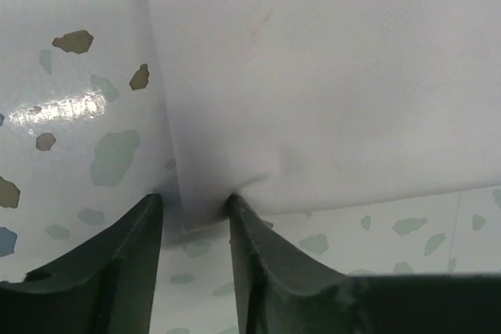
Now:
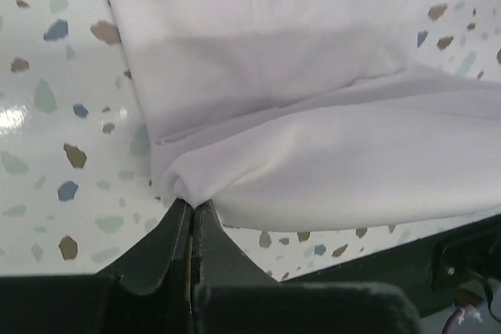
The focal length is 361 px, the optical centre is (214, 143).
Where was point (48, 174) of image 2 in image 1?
out of view
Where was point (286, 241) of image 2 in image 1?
hidden
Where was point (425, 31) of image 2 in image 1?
out of view
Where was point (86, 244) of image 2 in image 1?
hidden
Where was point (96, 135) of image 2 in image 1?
[27, 154]
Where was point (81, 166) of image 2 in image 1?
[14, 205]
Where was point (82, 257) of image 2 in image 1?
hidden
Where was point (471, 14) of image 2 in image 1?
out of view
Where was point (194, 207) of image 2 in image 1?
on the gripper
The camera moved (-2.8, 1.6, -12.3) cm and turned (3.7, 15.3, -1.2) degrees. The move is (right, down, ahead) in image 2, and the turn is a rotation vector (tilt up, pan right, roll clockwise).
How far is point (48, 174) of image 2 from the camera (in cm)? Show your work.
In image 1: out of view, so can't triangulate
Depth ≈ 23.3 cm
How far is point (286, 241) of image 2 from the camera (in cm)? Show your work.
In image 1: hidden, so can't triangulate
Depth ≈ 33.0 cm
